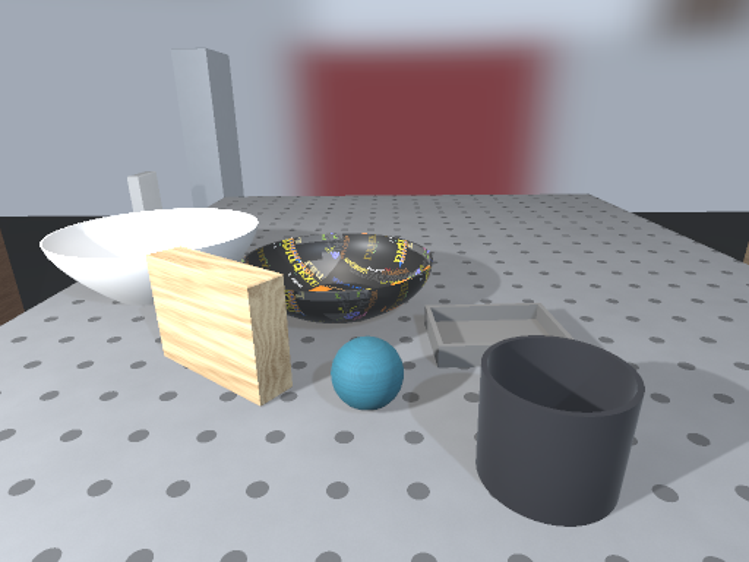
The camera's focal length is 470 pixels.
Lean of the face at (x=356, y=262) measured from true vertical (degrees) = 48
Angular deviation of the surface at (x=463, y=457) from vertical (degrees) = 90
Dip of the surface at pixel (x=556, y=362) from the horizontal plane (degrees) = 89
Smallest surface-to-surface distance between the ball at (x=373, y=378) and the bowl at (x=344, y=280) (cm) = 4.9
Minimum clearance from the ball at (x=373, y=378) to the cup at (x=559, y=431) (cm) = 4.6
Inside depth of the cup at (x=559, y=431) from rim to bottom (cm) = 5.0
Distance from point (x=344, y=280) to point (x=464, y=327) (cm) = 13.4
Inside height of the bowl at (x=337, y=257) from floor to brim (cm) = 3.8
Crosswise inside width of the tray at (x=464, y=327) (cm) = 5.8
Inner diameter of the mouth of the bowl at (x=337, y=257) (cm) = 14.9
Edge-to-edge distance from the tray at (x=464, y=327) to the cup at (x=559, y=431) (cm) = 6.1
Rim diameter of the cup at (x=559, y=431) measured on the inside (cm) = 5.8
